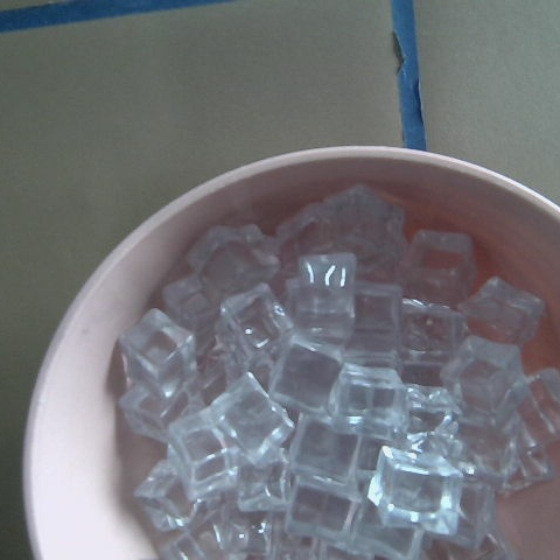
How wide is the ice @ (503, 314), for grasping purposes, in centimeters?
About 2.7 cm.

